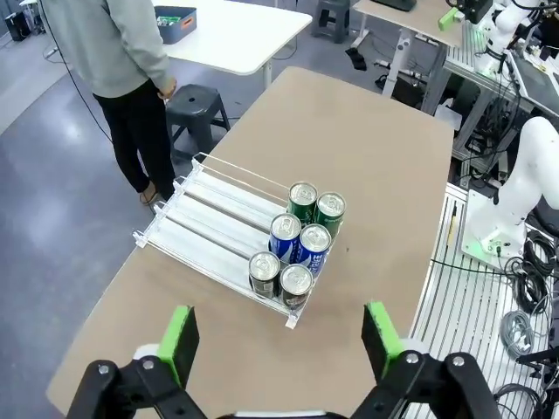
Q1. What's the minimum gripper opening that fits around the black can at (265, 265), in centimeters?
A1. Around 4.7 centimeters, I'd say.

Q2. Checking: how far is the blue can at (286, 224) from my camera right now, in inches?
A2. Somewhere near 20.6 inches.

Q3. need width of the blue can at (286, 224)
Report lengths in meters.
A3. That'd be about 0.046 meters.

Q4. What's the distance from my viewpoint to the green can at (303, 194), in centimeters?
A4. 55.6 centimeters from the camera.

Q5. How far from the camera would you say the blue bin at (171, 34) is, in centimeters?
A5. 107.8 centimeters or so.

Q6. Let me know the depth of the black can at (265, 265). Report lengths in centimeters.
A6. Maybe 50.3 centimeters.

